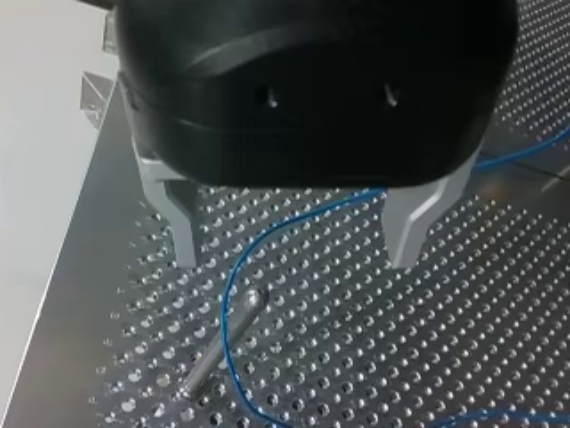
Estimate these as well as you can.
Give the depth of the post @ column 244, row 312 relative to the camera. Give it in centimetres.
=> 25 centimetres
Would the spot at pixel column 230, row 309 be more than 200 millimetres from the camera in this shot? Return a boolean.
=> true
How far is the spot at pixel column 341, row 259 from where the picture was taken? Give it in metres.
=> 0.48 metres
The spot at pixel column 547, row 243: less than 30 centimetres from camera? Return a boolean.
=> false
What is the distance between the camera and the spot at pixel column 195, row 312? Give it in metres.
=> 0.40 metres
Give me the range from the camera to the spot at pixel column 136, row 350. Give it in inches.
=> 15 inches
